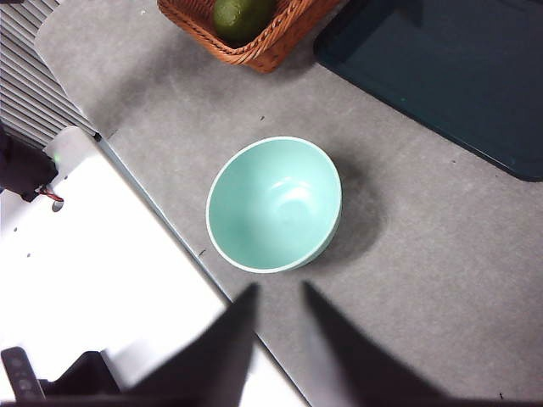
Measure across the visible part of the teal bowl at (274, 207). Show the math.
Real size ≈ 11.6 cm
Opposite edges: (273, 137), (273, 271)
Size in pixels = 271 − 137 = 134 px
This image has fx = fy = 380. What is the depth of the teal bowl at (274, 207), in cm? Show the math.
Distance from the camera = focal length × real size / size in pixels = 380 × 11.6 / 134 = 32.9 cm
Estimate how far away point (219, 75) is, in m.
0.463
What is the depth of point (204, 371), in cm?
7.4
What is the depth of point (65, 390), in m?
0.355
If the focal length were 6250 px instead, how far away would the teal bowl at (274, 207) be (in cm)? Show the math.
Distance from the camera = focal length × real size / size in pixels = 6250 × 11.6 / 134 = 541.0 cm
